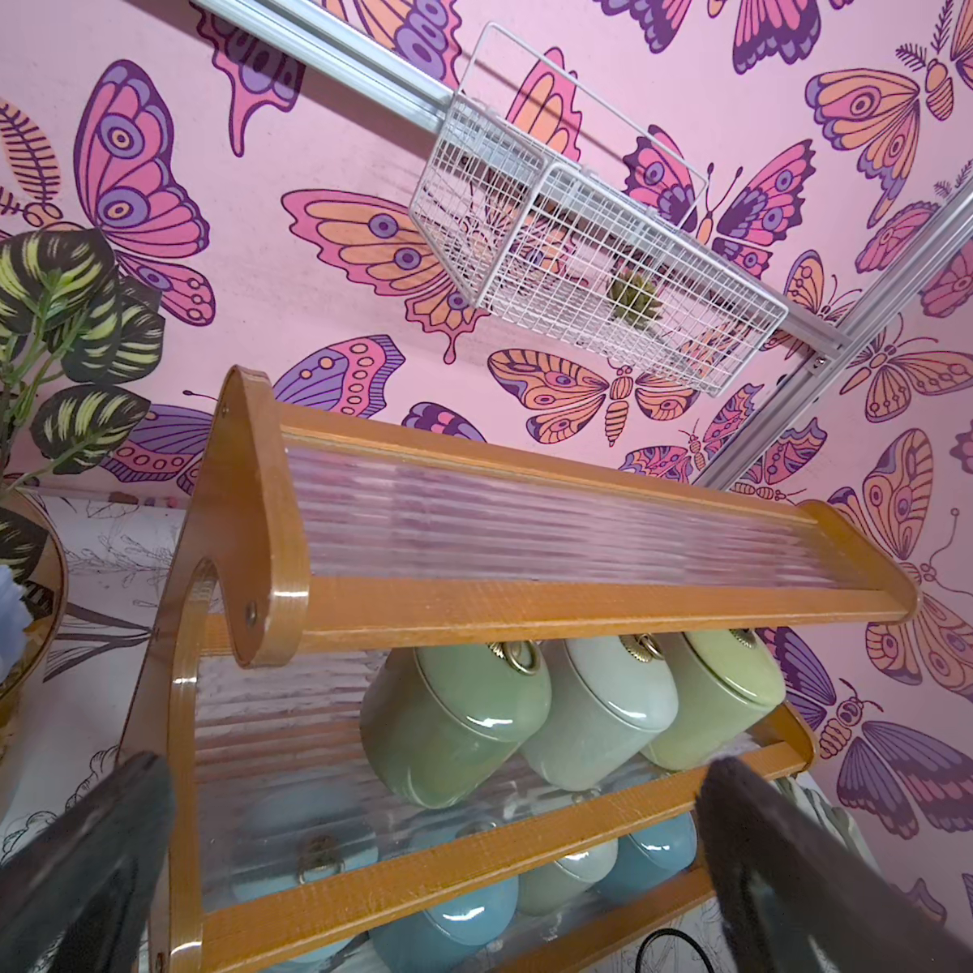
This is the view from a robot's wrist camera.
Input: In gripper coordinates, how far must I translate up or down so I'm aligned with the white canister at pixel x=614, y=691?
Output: 13.3 centimeters down.
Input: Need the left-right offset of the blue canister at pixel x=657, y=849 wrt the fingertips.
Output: 15.8 centimeters to the right.
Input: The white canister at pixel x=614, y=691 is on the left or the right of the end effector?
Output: Right.
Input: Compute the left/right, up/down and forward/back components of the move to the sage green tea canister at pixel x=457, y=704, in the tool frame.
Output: 0.8 centimeters to the right, 10.0 centimeters down and 10.6 centimeters forward.
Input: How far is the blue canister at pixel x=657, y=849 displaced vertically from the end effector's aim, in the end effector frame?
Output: 31.6 centimeters down.
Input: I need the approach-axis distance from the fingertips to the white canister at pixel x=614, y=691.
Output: About 14.3 centimeters.
